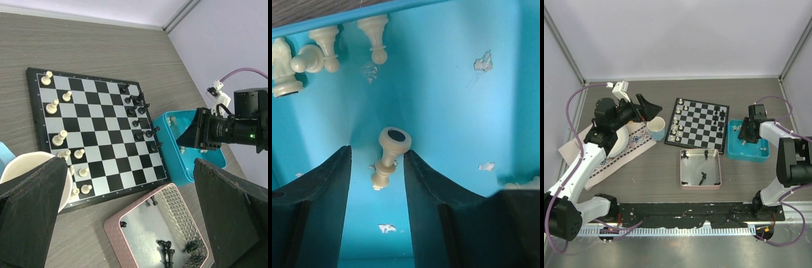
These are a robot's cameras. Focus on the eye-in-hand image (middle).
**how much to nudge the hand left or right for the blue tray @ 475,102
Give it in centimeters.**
right by 5.8 cm

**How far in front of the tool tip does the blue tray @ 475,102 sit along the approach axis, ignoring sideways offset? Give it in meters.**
0.016 m

